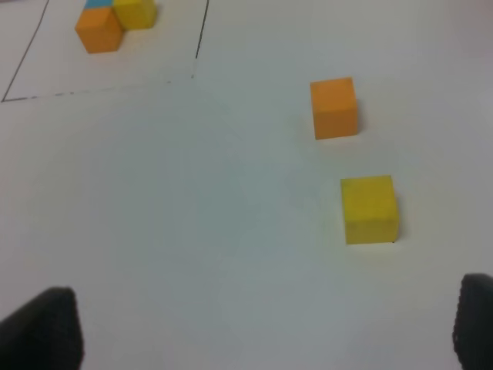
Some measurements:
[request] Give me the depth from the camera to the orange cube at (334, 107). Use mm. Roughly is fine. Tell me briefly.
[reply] The orange cube at (334, 107) sits 430 mm from the camera.
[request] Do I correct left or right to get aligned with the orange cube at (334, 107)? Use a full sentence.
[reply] From the hand's current position, the orange cube at (334, 107) is to the right.
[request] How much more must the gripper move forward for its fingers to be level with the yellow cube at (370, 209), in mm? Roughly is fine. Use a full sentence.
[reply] Looking down the gripper's axis, the fingertips are behind the yellow cube at (370, 209) by 227 mm.
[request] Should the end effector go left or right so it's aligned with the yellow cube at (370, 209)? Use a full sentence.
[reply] Aligning the TCP with the yellow cube at (370, 209) requires a shift to the right.
